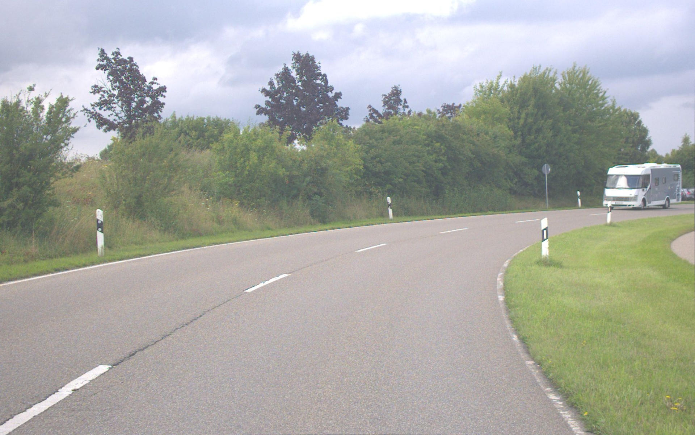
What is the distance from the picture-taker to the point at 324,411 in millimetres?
8656

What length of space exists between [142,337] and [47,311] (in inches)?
110

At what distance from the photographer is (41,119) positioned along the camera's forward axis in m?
29.7

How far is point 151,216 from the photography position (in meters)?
36.5

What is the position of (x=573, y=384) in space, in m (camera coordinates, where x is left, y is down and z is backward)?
(-1.74, 1.30, -9.45)

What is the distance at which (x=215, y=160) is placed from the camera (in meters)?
46.6

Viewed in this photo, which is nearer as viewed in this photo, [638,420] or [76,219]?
[638,420]

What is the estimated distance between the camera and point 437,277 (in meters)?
21.9

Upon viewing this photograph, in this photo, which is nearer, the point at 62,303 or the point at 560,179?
the point at 62,303

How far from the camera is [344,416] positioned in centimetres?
844

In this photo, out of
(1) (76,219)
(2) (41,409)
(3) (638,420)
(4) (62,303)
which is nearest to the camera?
(3) (638,420)

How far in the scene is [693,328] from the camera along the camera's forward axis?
1417 centimetres

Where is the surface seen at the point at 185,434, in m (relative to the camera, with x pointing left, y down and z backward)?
(1.01, 1.39, -7.84)

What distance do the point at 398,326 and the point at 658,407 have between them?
573 cm

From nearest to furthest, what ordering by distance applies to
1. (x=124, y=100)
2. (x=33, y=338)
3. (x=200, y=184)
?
1. (x=33, y=338)
2. (x=200, y=184)
3. (x=124, y=100)

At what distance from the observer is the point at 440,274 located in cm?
2260

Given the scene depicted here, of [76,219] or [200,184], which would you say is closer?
[76,219]

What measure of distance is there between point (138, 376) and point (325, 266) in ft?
46.8

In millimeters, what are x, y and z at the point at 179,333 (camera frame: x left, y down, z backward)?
(1759, 1268, -13176)

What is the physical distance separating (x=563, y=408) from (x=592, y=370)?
1.37 m

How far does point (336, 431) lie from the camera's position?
7.95 metres

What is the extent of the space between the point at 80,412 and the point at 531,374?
3.94 m

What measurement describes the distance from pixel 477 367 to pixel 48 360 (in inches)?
150
